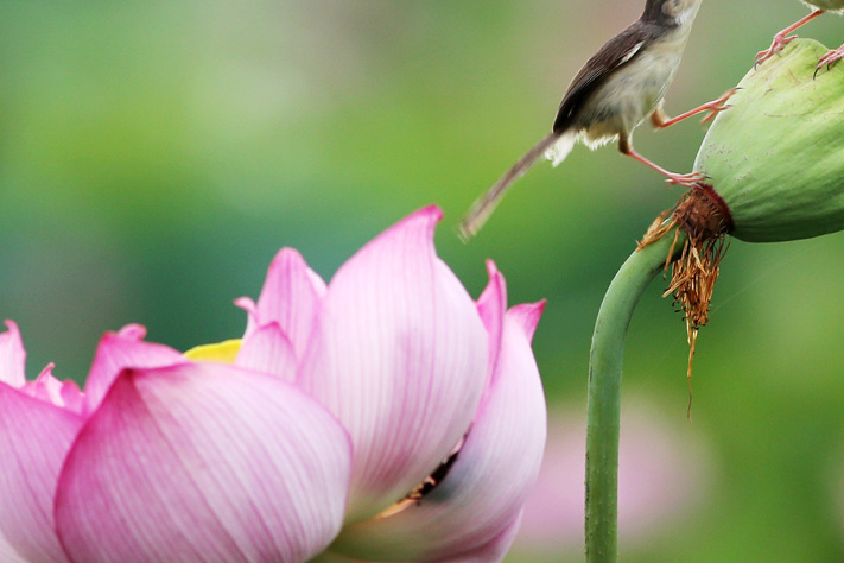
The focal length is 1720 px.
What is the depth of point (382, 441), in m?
0.582
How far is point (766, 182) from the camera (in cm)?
64.9
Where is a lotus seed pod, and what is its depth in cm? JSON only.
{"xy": [801, 151], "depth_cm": 64.7}
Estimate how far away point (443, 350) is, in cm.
58.5
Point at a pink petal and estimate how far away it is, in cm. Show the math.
Pixel: (398, 360)
Endpoints: (388, 506), (405, 219)
Size in the image = √((405 − 388)² + (506 − 219)²) = 288 px
Actual size ≈ 9.8 cm
Distance from the camera = focal length × actual size ÷ size in the image = 1720 × 9.8 ÷ 288 = 58.5 cm
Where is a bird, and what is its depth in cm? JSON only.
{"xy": [621, 87], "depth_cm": 70.8}
